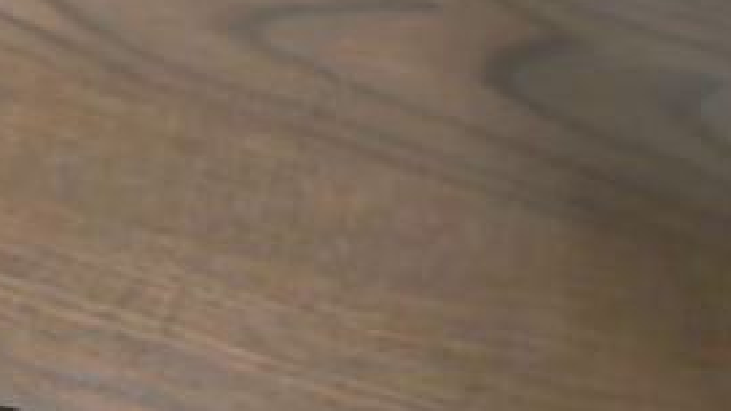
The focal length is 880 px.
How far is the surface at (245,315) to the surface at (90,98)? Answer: 5.4 inches
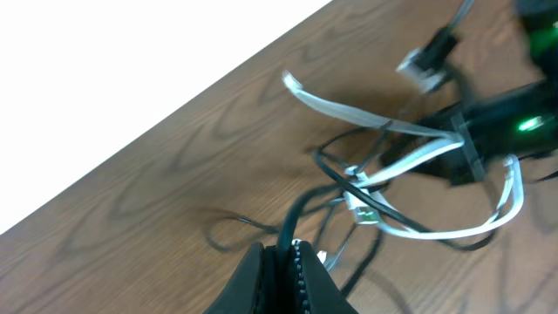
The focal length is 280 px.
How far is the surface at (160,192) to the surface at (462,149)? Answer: 16.3 inches
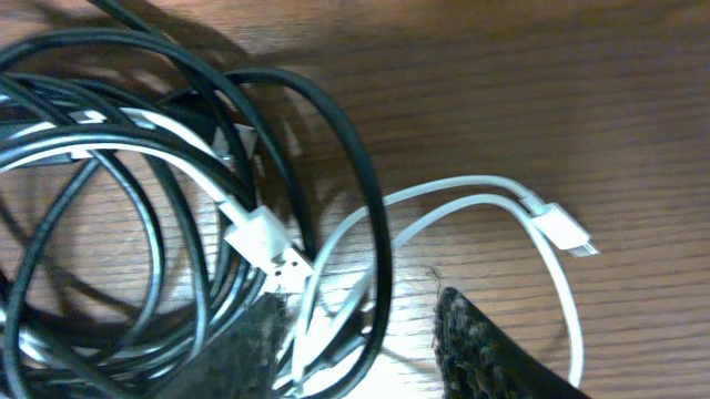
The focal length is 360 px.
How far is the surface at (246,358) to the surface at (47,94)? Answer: 3.9 inches
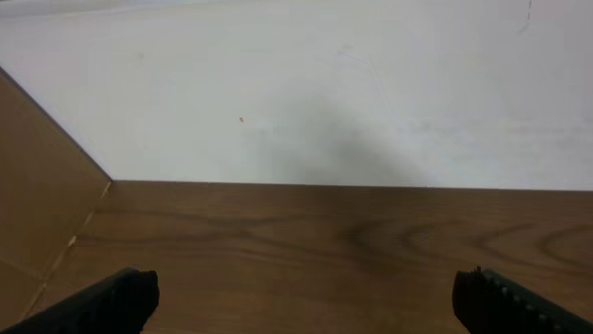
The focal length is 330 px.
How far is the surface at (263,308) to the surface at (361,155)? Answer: 11.3 inches
